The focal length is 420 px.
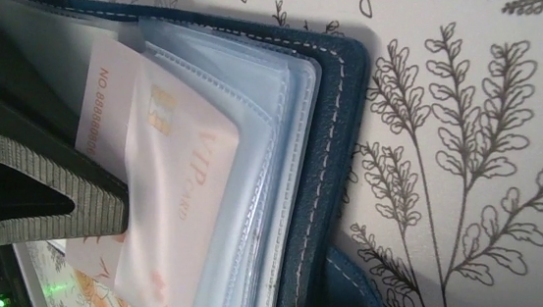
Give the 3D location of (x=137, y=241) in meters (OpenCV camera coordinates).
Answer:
(-0.041, 0.027, 0.130)

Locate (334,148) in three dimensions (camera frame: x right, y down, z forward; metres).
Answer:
(0.012, -0.001, 0.082)

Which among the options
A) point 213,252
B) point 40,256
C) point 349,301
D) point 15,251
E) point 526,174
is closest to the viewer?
point 526,174

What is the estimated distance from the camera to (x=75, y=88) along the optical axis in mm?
133

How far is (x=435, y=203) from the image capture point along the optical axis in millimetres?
69

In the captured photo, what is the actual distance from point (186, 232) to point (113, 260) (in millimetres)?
42

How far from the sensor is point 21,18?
14.5 centimetres

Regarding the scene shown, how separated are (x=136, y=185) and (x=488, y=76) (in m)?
0.098

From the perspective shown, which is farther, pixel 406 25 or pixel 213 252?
pixel 213 252

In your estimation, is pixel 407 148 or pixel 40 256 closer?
pixel 407 148

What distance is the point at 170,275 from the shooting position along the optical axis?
4.79 inches

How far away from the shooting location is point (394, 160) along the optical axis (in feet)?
0.244

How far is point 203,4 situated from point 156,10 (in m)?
0.016

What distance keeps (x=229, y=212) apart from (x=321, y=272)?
2.7 centimetres

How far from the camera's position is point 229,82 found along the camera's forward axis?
97 millimetres

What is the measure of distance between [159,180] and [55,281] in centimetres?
23.2

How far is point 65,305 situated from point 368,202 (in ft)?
0.913

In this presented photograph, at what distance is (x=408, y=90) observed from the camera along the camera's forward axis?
0.233 ft

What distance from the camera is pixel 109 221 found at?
0.424 ft

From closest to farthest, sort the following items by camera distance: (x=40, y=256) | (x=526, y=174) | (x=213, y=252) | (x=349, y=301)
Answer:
1. (x=526, y=174)
2. (x=349, y=301)
3. (x=213, y=252)
4. (x=40, y=256)

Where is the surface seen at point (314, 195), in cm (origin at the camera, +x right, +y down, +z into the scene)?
(0.9, 0.9, 8.6)

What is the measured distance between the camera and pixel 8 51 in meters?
0.139

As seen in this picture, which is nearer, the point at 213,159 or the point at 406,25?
the point at 406,25
